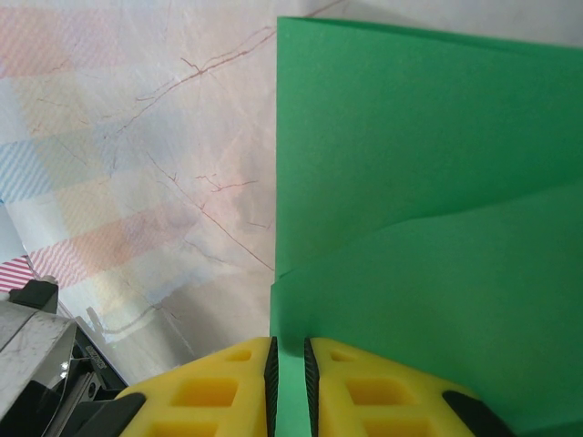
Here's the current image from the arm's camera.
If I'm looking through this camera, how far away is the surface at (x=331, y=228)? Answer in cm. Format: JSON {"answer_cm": 7.1}
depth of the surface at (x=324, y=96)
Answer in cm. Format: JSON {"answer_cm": 6.2}
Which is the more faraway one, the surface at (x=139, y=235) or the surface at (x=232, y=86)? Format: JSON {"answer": "surface at (x=139, y=235)"}
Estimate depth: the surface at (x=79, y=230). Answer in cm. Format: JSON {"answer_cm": 23.3}
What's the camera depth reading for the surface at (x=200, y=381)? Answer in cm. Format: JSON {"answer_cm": 6.9}
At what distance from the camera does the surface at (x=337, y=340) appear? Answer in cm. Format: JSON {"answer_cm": 8.4}
